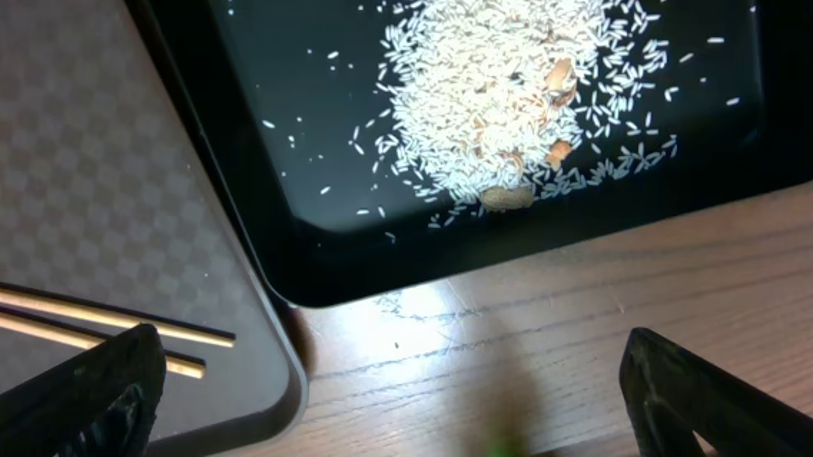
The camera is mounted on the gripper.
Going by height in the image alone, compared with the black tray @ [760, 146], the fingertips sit lower.
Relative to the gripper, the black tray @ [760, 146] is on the right.
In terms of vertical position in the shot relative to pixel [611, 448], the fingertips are further up.
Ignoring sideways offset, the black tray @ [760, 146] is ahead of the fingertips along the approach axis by 15.5 cm.
